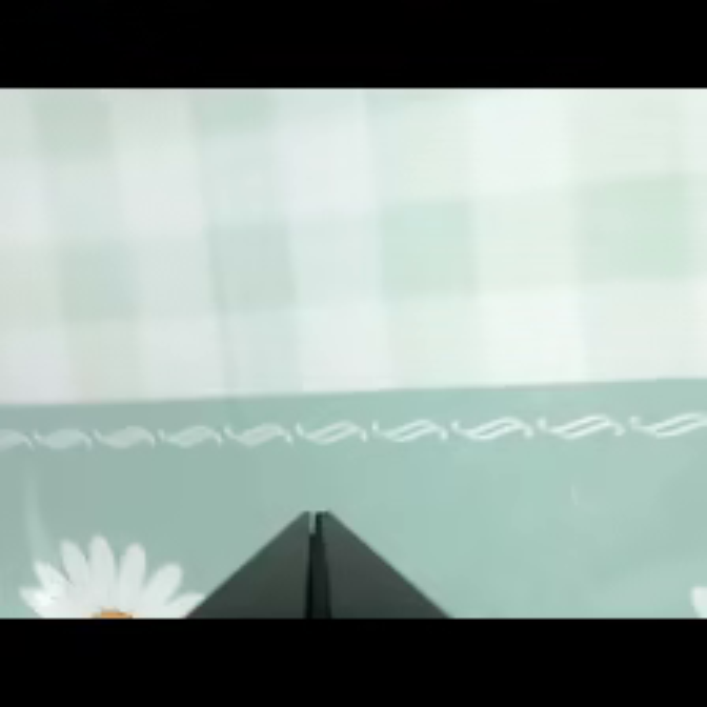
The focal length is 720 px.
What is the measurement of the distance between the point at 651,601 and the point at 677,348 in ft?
0.358

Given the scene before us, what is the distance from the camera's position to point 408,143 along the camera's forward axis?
306 millimetres

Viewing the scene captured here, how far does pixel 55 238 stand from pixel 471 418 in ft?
0.727

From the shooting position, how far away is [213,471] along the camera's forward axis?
14.33 inches

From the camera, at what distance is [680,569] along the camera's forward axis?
30.7 cm

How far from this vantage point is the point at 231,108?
32.1cm

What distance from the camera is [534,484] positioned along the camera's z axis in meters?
0.320

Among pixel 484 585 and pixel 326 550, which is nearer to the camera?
pixel 326 550

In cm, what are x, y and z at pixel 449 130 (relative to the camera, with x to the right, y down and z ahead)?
(5.9, -10.9, 30.0)

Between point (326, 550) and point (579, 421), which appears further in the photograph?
point (579, 421)

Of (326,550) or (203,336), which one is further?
(203,336)

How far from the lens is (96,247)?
357mm

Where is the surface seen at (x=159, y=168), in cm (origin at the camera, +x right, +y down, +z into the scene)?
(-6.9, -10.5, 33.9)

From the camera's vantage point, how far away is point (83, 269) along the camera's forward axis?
36.1 cm

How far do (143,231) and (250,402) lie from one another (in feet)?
0.318

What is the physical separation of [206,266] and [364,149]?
0.298 feet

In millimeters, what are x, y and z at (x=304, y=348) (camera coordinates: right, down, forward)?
(-1, -21, 337)

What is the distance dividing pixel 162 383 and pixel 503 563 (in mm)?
185

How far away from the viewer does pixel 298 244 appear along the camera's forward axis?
32.8 cm

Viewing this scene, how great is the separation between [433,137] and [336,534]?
19.5 cm

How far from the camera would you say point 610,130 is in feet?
0.931
